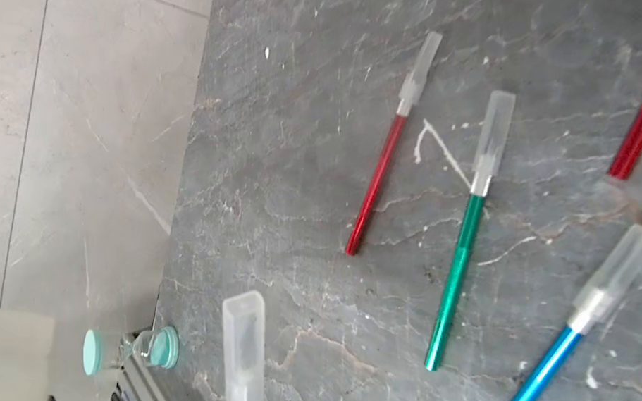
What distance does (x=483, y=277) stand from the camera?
0.883 feet

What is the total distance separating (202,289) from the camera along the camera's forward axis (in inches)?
19.63

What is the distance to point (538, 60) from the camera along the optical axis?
0.256 m

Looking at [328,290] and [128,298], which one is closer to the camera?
[328,290]

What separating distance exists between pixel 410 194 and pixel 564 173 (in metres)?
0.087

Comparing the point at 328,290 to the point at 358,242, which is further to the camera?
the point at 328,290

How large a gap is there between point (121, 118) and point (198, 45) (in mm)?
143

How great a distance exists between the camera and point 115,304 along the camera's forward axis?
635 mm

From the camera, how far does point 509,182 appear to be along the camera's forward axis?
0.863ft

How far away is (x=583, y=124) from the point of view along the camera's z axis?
0.239 metres

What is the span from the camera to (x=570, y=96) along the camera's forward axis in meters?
0.245

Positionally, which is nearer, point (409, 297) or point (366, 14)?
point (409, 297)

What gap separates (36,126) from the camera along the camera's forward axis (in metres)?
0.521

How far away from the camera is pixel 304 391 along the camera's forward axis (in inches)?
14.32

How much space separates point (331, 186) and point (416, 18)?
122 millimetres

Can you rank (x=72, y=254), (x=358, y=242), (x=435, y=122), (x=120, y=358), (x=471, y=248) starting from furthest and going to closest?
(x=72, y=254), (x=120, y=358), (x=358, y=242), (x=435, y=122), (x=471, y=248)

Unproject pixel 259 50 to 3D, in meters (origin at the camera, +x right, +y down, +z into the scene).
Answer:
(-0.063, -0.137, 0.454)

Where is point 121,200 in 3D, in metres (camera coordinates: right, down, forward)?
(-0.273, 0.000, 0.608)

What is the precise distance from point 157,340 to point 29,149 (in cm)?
26.4

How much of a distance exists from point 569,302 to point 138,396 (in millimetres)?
534

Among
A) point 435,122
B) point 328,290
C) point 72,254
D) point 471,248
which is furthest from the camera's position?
point 72,254

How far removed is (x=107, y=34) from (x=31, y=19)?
0.290 feet

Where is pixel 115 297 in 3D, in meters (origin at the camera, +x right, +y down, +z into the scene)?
(-0.291, 0.127, 0.633)
